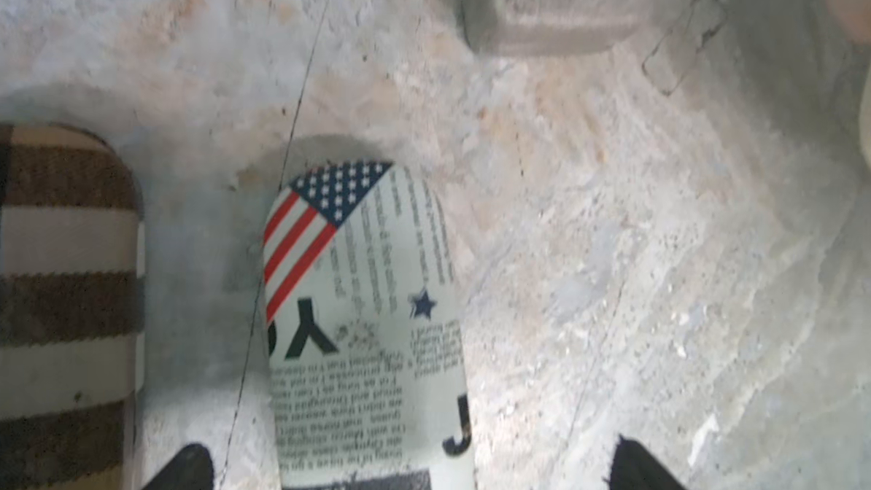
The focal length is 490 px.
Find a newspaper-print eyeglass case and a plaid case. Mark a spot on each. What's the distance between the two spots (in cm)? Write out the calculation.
Newspaper-print eyeglass case: at (363, 340), depth ≈ 14.8 cm
Plaid case: at (0, 340), depth ≈ 12.3 cm
Difference across the image ≈ 8.9 cm
Depth difference = 14.8 − 12.3 = 2.5 cm
Total distance = √(difference across the image² + depth difference²) = √(8.9² + 2.5²) = 9.2 cm
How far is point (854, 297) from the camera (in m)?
0.23
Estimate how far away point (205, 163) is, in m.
0.17
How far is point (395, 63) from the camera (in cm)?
19.3
